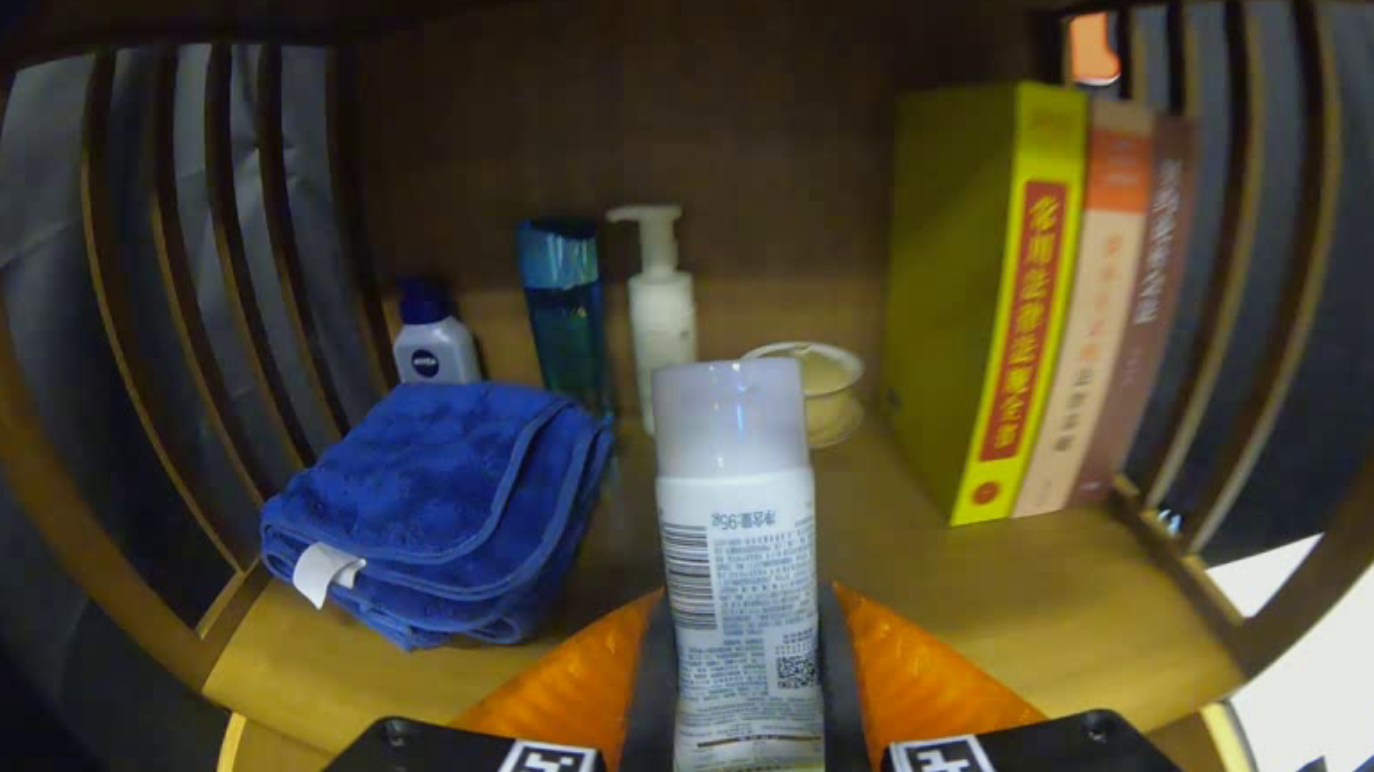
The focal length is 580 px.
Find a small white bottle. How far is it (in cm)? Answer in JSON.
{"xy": [432, 341], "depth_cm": 40.6}
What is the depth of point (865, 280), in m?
0.468
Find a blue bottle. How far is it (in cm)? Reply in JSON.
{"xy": [562, 309], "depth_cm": 39.9}
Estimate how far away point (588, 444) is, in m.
0.332
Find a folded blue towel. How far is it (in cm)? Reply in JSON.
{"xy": [437, 514], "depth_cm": 27.2}
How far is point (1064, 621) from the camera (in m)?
0.286
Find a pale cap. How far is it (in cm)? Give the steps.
Location: (731, 419)
Edges: (654, 424), (803, 412)
Size in pixels = sqrt((803 - 654)^2 + (424 - 412)^2) = 149 px
Actual size: about 3.0 cm
Depth = focal length * actual size / size in pixels = 580 * 3.0 / 149 = 11.7 cm
